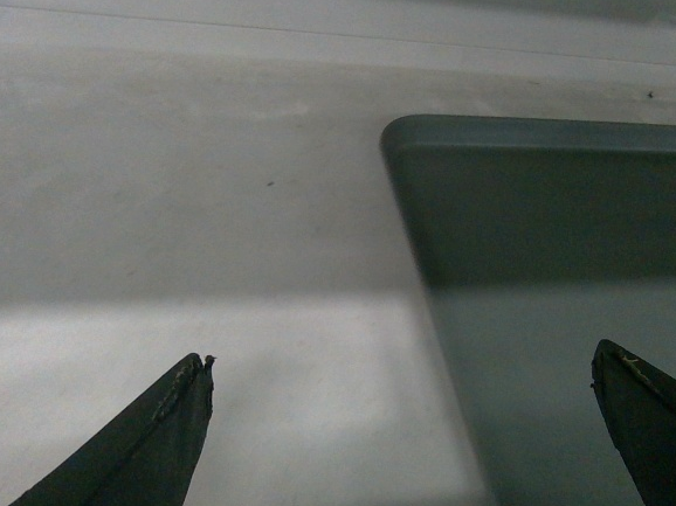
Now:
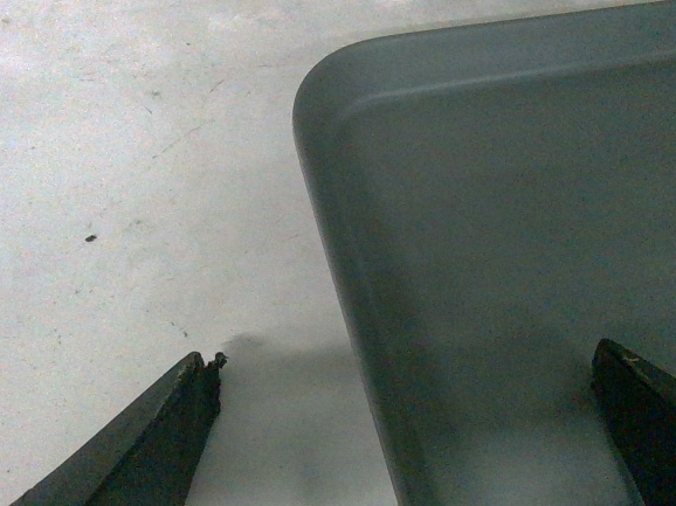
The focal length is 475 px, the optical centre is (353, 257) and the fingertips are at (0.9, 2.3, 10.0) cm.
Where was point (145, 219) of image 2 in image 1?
[297, 180]
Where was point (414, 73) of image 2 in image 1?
[444, 135]
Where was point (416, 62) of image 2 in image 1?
[447, 130]
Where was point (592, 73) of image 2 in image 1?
[544, 151]
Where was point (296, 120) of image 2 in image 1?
[381, 143]
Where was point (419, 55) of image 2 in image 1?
[449, 127]
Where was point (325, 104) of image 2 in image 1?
[396, 139]
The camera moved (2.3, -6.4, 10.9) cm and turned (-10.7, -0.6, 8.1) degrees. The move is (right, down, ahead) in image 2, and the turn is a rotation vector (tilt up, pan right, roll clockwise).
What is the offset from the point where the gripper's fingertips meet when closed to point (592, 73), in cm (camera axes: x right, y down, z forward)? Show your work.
Match in image 1: (544, 151)
Lens distortion: small
Without the rotation = (544, 151) rotated by (10.7, 0.6, -8.1) degrees = (538, 23)
Shift in x = 538 - 592 = -54 px
Pixels from centre = 538 - 353 = 185 px
Depth = (focal length · move right - pixels from centre · move ahead) / shift = (475 · 2.3 - 185 · 10.9) / (-54) = (1092.5 - 2016.5) / (-54) = -924 / (-54) = 17.1 cm
Right of the camera ≈ 8.7 cm
Down from the camera ≈ -6.8 cm
Offset = (right, down, depth) - fingertips = (8.7, -6.8, 17.1) - (0.9, 2.3, 10.0) = (7.8, -9.1, 7.1) cm
Between the fingers? no
